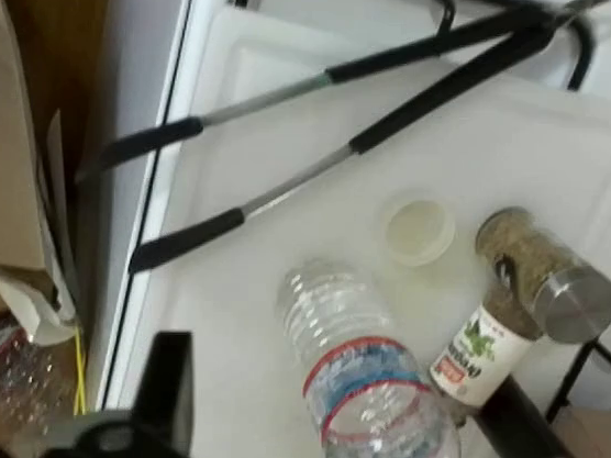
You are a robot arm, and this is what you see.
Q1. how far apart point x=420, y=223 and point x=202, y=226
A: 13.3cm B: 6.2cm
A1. A

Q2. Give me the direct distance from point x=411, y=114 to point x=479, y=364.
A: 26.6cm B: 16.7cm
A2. B

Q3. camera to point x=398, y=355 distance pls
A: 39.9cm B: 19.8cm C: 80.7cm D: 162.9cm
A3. A

